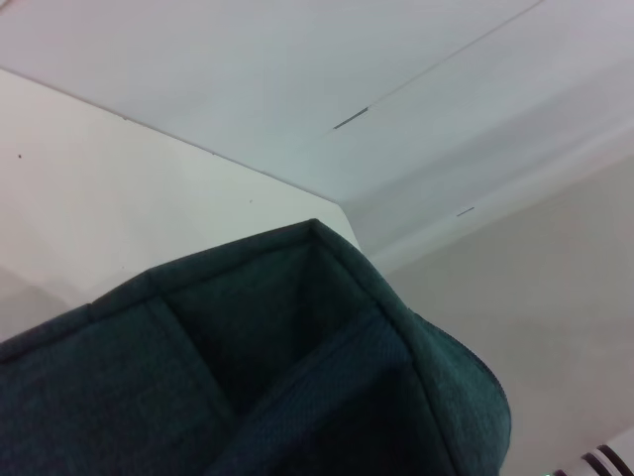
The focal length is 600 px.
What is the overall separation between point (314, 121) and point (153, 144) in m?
0.17

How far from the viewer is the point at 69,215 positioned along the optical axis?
38.1 centimetres

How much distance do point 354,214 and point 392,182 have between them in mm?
116

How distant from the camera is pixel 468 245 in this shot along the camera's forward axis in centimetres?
143.1

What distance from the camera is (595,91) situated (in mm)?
821

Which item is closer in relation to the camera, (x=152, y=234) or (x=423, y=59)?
(x=152, y=234)

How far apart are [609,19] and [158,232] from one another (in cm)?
50.9

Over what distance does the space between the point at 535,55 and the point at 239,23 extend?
364 millimetres

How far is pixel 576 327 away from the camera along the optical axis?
4.470 ft

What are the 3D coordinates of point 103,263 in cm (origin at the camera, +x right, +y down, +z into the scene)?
(-13.2, 1.5, 38.7)

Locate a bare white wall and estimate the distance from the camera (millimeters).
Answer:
(248, 79), 503 millimeters

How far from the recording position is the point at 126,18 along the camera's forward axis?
38.9 cm

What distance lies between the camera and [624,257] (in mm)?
1324

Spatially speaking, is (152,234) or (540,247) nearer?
(152,234)

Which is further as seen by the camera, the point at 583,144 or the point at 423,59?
the point at 583,144

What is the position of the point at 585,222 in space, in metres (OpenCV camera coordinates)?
(0.608, -0.039, 1.345)

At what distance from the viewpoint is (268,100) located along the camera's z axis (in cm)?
54.7

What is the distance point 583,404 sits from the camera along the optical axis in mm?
1365
